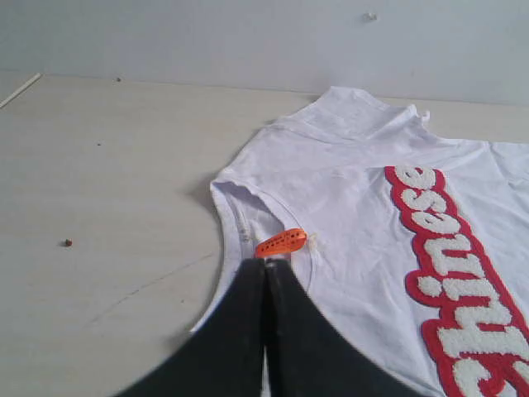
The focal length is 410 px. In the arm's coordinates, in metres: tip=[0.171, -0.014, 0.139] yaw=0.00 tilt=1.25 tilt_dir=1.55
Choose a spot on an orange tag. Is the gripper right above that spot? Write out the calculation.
Orange tag: at (281, 242)
Going straight down, the gripper lands: below the picture
Gap right in the picture ≈ 0.025 m
Gap up in the picture ≈ 0.170 m
Picture right, in the arm's axes = (cos(yaw), sin(yaw)) = (cos(0.00), sin(0.00)) = (1.000, 0.000)
Picture up, in the arm's axes = (-sin(yaw), cos(yaw)) = (0.000, 1.000)
Move = gap right × picture right + gap up × picture up = 0.025 × (1.000, 0.000) + 0.170 × (0.000, 1.000) = (0.025, 0.170) m
New position = tip + move = (0.171, -0.014) + (0.025, 0.170) = (0.196, 0.156) m
Distance to move = √(0.025² + 0.170²) = 0.172 m
Lined up (within 0.02 m)? 0.172 ≥ 0.02, so no
